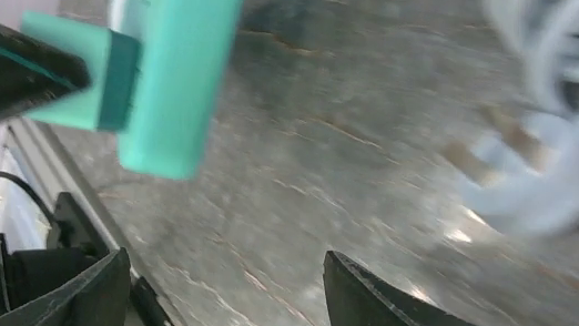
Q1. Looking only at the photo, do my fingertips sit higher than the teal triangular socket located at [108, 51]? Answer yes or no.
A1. No.

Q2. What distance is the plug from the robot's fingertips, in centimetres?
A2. approx 9.4 centimeters

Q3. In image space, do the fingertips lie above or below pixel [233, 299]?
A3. The fingertips appear above pixel [233, 299] in the picture.

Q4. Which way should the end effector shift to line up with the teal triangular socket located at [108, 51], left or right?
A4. Confirmed: left.

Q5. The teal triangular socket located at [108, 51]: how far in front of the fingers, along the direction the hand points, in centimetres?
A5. 7.5 centimeters ahead.

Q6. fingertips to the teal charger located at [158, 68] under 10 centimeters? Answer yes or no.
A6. Yes.

